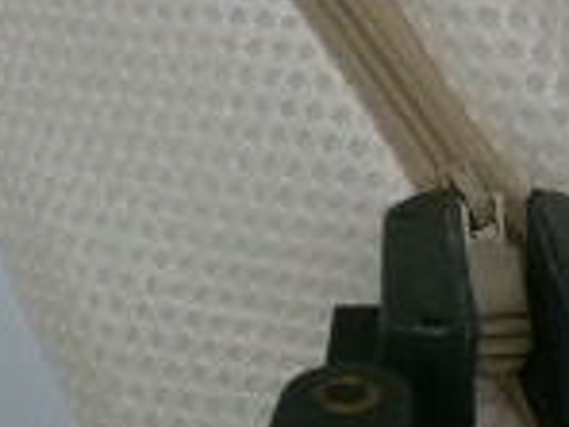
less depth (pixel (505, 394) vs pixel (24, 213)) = Pixel (505, 394).
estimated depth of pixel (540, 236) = 8.7 centimeters.
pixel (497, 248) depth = 9.3 centimeters.
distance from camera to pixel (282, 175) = 10.9 centimeters.
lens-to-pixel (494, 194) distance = 9.7 centimeters.
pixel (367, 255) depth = 10.2 centimeters.
